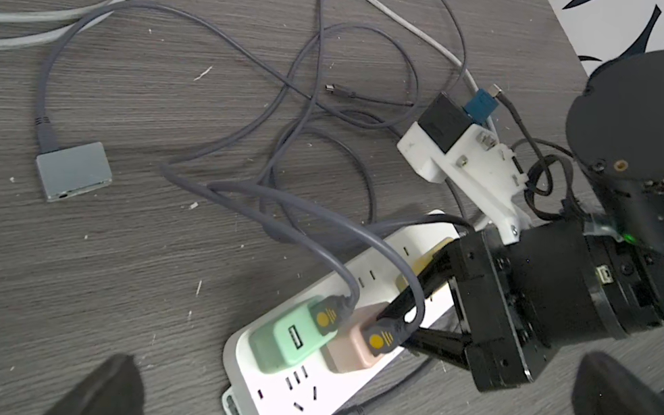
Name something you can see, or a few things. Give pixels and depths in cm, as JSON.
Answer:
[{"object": "USB plug", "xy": [380, 336], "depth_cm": 29.4}]

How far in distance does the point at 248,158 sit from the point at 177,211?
73 mm

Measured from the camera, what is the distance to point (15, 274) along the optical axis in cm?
28.9

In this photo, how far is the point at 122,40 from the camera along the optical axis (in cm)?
36.5

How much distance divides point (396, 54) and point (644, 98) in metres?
0.412

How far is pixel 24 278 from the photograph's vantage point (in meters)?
0.290

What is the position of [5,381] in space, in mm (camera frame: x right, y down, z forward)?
(-178, 86, 274)

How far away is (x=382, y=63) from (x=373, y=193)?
6.58 inches

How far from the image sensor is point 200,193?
0.354 metres

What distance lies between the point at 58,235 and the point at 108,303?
0.052 m

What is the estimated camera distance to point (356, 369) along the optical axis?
0.313m

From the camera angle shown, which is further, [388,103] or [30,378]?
[388,103]

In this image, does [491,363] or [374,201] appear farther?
[374,201]

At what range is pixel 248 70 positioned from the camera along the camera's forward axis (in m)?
0.417

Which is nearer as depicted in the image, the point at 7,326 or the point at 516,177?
the point at 516,177

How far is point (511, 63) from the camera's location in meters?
0.649

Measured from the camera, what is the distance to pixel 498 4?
0.703 metres

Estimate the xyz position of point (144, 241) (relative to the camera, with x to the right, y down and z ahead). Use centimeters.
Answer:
(-12.9, 1.9, 32.9)
